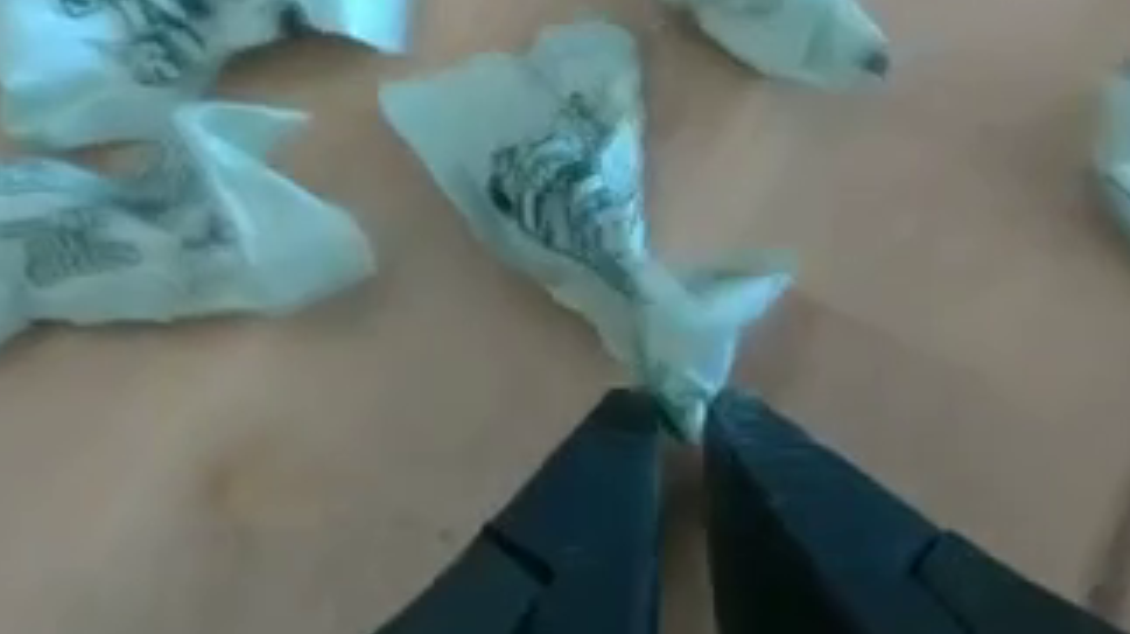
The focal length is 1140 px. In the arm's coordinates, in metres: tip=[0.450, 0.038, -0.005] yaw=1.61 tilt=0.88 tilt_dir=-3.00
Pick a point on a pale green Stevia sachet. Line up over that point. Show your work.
Pale green Stevia sachet: pixel (519, 124)
Spot straight below the gripper: (704, 457)
Gap right in the image: about -0.018 m
Gap up in the image: about 0.035 m
Image right, in the arm's axes = (cos(yaw), sin(yaw)) = (cos(1.61), sin(1.61)) = (-0.039, 0.999)
Image up, in the arm's axes = (-sin(yaw), cos(yaw)) = (-0.999, -0.039)
Move = gap right * image right + gap up * image up = -0.018 * (-0.039, 0.999) + 0.035 * (-0.999, -0.039) = (-0.034, -0.019) m
Target = tip + move = (0.450, 0.038) + (-0.034, -0.019) = (0.416, 0.019) m
Length of the move = sqrt((-0.034)^2 + (-0.019)^2) = 0.039 m
Already lined up (within 0.02 m)? 0.039 >= 0.02, so no
